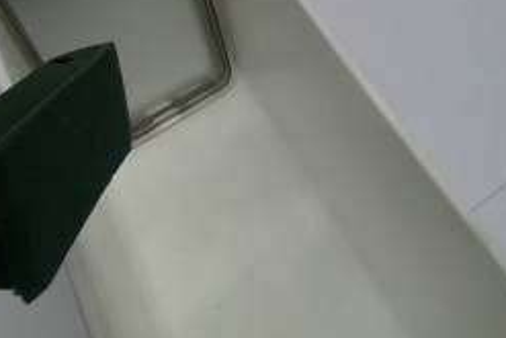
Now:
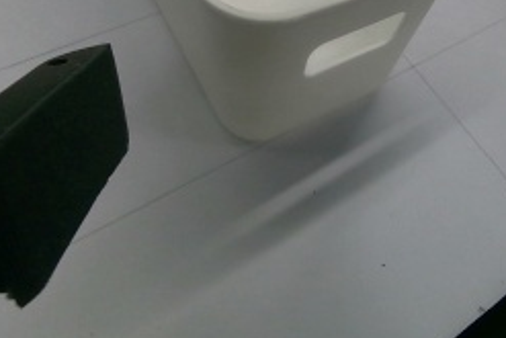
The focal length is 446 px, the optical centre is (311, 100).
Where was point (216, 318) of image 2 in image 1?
out of view
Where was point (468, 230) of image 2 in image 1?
out of view
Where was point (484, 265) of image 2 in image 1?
out of view
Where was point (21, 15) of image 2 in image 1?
out of view
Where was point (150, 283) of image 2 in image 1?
out of view
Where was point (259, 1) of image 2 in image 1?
out of view
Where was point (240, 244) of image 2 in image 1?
out of view
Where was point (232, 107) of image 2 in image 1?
out of view
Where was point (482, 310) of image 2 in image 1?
out of view
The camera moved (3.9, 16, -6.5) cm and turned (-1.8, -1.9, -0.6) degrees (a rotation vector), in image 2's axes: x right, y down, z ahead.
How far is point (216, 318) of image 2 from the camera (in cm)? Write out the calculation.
Same point in image 1: out of view, so can't triangulate
Depth: about 16.5 cm
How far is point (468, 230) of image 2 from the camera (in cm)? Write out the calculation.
Same point in image 1: out of view, so can't triangulate
Depth: about 19.4 cm
